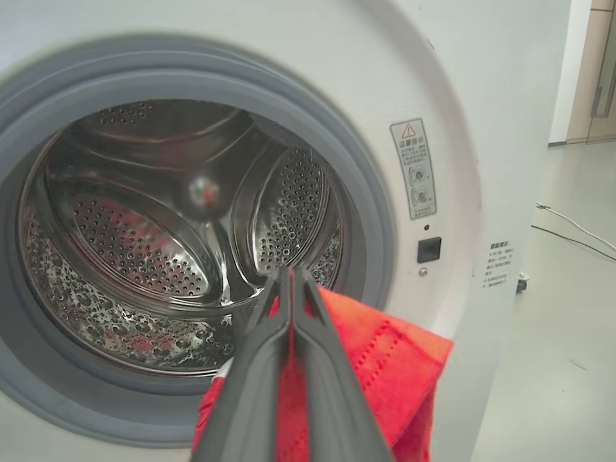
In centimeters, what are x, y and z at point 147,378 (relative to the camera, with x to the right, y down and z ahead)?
(-15.1, 14.0, 28.0)

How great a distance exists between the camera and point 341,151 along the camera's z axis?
21.7cm

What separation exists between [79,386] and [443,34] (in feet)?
1.20

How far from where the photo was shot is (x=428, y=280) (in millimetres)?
280

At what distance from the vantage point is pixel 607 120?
9.568 ft

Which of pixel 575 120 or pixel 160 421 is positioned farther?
pixel 575 120

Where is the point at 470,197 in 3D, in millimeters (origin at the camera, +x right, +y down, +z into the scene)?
(126, -25, 247)

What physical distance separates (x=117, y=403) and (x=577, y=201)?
7.085 ft

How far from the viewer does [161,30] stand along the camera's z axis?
0.559 ft

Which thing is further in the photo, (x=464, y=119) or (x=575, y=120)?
(x=575, y=120)

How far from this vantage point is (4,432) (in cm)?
21.6

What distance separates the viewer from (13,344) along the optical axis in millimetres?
210

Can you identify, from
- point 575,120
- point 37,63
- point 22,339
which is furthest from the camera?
point 575,120

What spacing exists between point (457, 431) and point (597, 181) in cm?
233.5

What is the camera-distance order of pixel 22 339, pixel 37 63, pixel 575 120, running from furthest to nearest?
pixel 575 120 > pixel 22 339 > pixel 37 63

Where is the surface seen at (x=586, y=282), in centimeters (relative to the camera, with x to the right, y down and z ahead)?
(90.6, 16.6, 101.3)

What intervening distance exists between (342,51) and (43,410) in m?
0.33

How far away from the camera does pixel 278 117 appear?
205 millimetres

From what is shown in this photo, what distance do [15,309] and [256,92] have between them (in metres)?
0.24

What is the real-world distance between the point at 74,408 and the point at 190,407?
0.09 meters

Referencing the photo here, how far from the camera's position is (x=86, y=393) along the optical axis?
0.774 ft

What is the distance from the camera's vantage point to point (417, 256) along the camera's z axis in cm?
26.7

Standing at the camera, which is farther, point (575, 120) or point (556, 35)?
point (575, 120)
